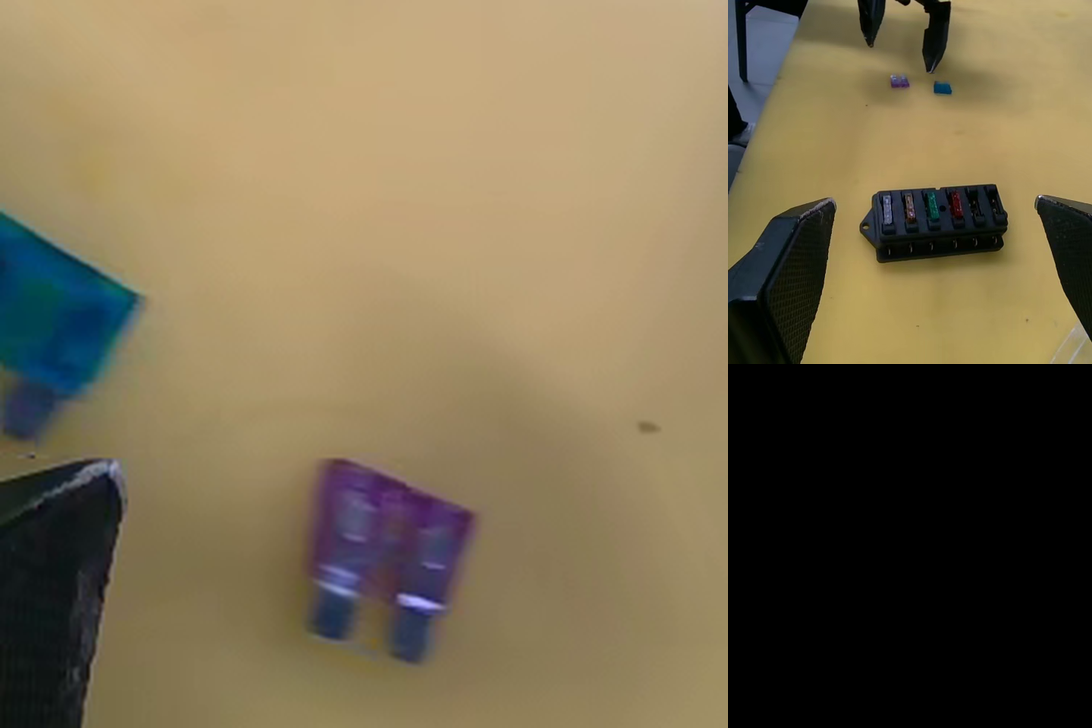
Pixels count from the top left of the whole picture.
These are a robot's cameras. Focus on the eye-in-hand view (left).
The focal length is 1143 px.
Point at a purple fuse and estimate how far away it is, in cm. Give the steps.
Pixel: (392, 552)
Endpoints: (348, 638), (405, 482)
Size in pixels = sqrt((405 - 348)**2 + (638 - 482)**2) = 166 px
True size ~ 1.8 cm
Depth = focal length * true size / size in pixels = 1143 * 1.8 / 166 = 12.4 cm
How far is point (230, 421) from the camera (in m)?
0.12
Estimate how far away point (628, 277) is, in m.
0.16
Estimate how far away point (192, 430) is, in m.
0.12
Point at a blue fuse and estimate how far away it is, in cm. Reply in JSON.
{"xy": [21, 312], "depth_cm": 10.5}
